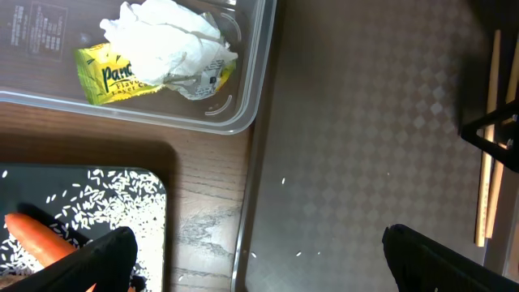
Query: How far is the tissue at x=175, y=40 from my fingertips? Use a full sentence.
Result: Distance from the claw tips to the tissue at x=175, y=40 is estimated at 18.0 cm.
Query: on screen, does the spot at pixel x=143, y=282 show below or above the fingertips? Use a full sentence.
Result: The spot at pixel x=143, y=282 appears below the fingertips in the frame.
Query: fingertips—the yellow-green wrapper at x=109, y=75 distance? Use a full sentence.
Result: The gap from the gripper tips to the yellow-green wrapper at x=109, y=75 is around 21.6 cm.
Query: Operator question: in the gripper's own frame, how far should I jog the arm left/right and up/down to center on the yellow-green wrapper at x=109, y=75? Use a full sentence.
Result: Aligning the claw with the yellow-green wrapper at x=109, y=75 in the gripper's frame takes 13.5 cm to the left and 2.7 cm up.
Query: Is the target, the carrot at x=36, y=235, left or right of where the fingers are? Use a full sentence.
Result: Relative to the end effector, the carrot at x=36, y=235 falls on the left.
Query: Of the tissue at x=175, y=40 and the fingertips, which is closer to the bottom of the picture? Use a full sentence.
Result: The fingertips are nearer the bottom of the picture than the tissue at x=175, y=40.
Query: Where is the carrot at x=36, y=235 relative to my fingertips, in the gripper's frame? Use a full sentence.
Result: The TCP reaches the carrot at x=36, y=235 after a tool-frame translation of 19.6 cm to the left, 9.8 cm down and 9.9 cm forward.
